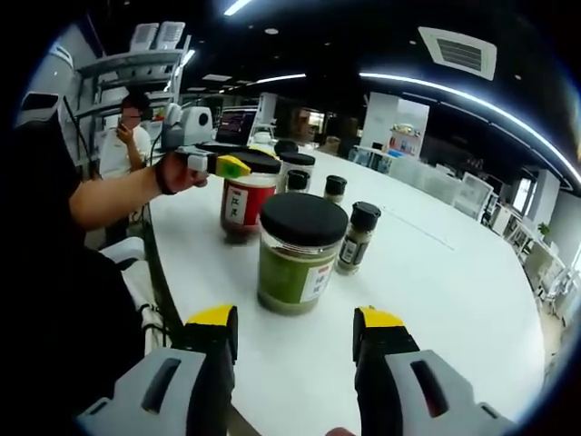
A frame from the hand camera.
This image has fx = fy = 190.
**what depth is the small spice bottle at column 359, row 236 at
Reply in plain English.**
The camera is separated from the small spice bottle at column 359, row 236 by 24.5 centimetres.

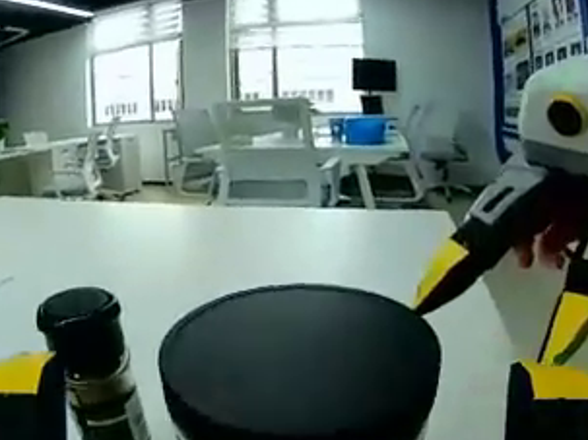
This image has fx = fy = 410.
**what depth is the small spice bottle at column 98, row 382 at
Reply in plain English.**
The camera is separated from the small spice bottle at column 98, row 382 by 15.8 centimetres.

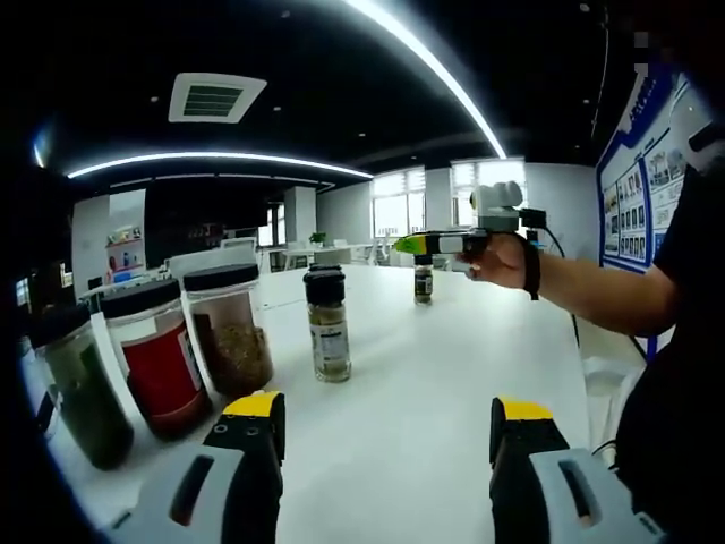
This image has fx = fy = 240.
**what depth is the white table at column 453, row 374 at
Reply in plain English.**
The camera is separated from the white table at column 453, row 374 by 23.0 centimetres.

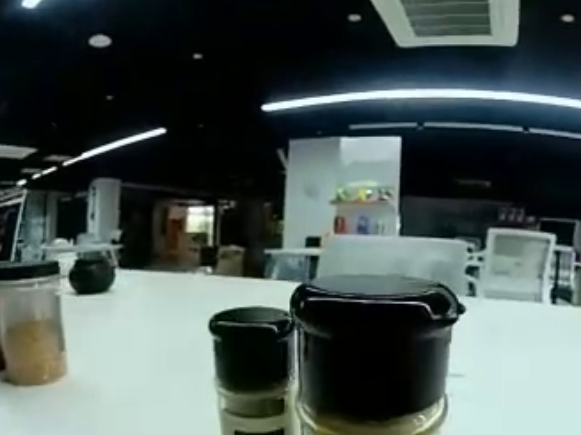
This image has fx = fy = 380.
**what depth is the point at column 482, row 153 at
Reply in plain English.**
The camera is separated from the point at column 482, row 153 by 497.0 centimetres.

